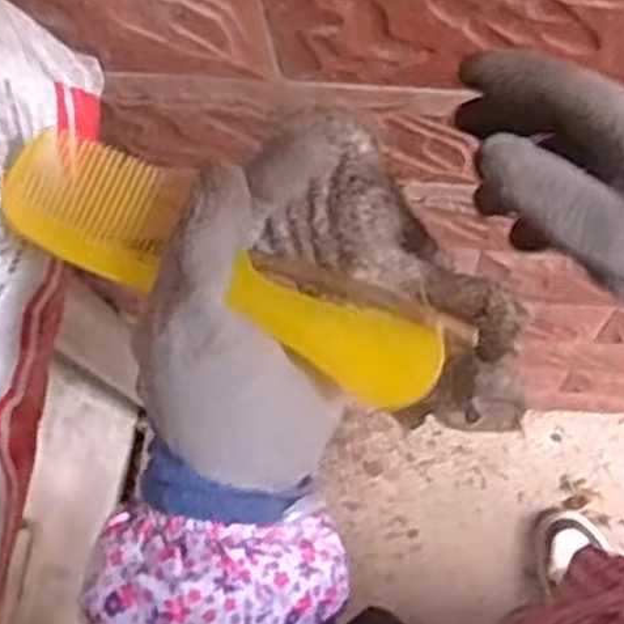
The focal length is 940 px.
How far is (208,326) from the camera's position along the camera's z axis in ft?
1.152

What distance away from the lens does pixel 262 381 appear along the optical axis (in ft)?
1.195

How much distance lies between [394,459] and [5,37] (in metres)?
1.139

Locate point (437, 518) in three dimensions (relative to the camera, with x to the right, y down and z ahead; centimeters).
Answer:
(19.3, 30.0, 147.3)

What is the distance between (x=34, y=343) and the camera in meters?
0.481

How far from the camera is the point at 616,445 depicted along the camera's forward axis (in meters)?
1.445

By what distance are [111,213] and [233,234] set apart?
0.189ft

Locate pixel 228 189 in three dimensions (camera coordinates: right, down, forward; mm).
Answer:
(-31, -48, 360)

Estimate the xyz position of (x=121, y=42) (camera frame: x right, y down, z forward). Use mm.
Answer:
(-107, -152, 524)

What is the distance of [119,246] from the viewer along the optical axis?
392mm

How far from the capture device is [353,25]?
1.575 ft

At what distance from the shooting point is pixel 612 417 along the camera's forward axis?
1.460 m

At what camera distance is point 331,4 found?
462 mm

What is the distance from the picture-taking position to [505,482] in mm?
1460

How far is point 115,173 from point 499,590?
3.708 ft
